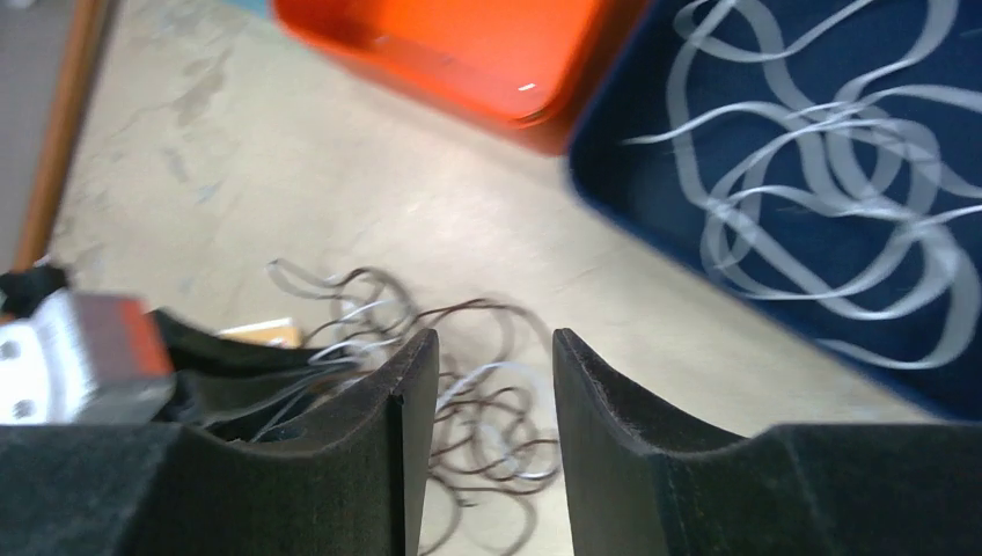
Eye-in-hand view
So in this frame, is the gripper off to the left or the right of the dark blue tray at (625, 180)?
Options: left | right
left
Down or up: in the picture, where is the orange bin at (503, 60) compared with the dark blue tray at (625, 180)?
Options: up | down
up
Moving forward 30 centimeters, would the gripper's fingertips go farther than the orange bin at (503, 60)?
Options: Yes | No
Yes
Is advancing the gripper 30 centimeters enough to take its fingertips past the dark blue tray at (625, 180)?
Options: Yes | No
Yes
